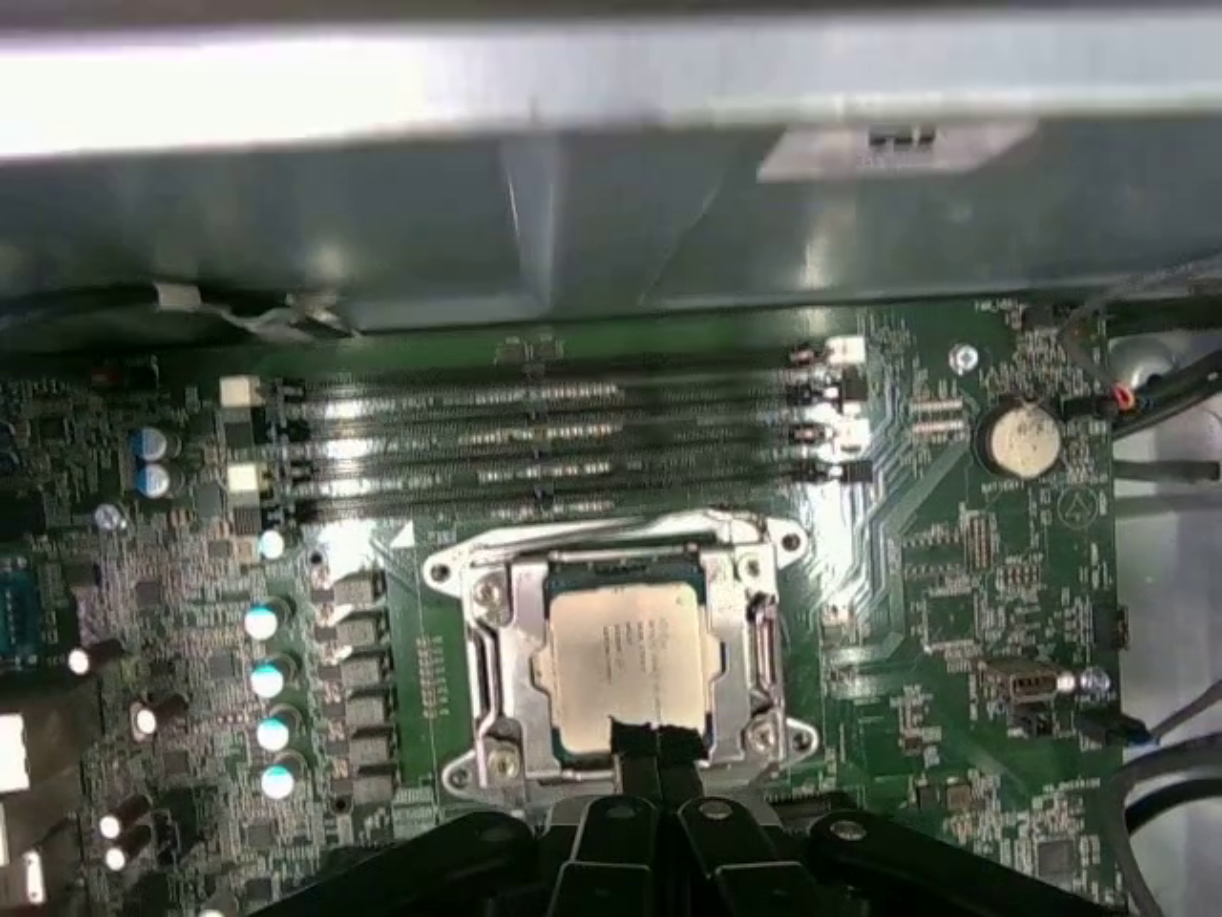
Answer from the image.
For grasp planning: is the width of the coin battery less than 0.05 m?
yes
Given the cpu, is the coin battery left or right of it in the image?
right
is the coin battery down or up from the cpu in the frame
up
